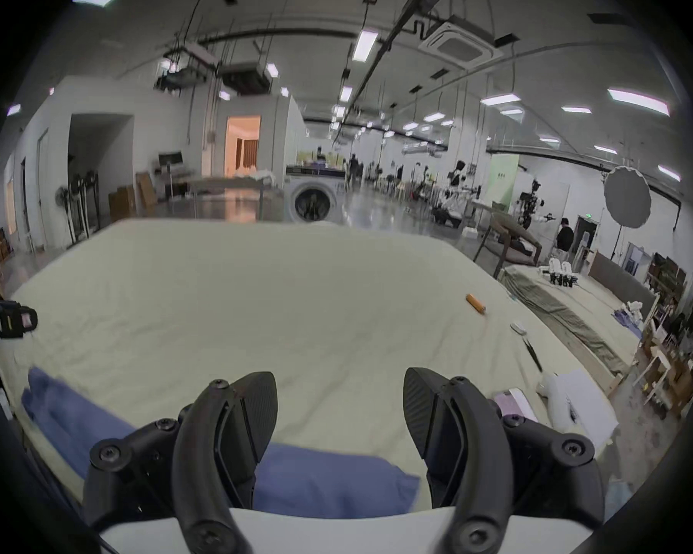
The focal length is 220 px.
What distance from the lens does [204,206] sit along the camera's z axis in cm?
388.2

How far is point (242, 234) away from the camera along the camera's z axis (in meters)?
0.793

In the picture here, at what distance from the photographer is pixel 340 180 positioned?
6.300 feet

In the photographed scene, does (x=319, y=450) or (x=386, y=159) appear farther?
(x=386, y=159)

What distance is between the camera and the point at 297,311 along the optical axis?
1.445 ft

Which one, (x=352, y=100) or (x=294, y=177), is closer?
(x=294, y=177)

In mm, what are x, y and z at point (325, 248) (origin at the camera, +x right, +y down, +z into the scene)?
(-76, -103, 768)

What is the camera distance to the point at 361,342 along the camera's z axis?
38.6cm

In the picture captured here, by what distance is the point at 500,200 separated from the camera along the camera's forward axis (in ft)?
13.079

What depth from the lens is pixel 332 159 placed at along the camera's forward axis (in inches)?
269.45

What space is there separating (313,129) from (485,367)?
886.2cm

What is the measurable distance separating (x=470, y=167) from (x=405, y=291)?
717.1cm

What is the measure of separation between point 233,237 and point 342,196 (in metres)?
1.443

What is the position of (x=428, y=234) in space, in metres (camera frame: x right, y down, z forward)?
(1.408, -0.738, 3.553)

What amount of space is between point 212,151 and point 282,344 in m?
7.293

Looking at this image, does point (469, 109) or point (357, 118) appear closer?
point (469, 109)

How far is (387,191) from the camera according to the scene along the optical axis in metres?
7.541

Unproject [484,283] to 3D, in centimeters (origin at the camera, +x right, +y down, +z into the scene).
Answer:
(50.0, 2.3, 68.8)

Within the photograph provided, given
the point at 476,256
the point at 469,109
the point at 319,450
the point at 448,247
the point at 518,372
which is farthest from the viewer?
the point at 469,109

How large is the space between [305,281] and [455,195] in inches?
189.63

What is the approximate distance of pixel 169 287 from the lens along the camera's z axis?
1.405ft

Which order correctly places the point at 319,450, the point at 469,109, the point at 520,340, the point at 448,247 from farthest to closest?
the point at 469,109
the point at 448,247
the point at 520,340
the point at 319,450

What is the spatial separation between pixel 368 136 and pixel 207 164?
550.6 centimetres
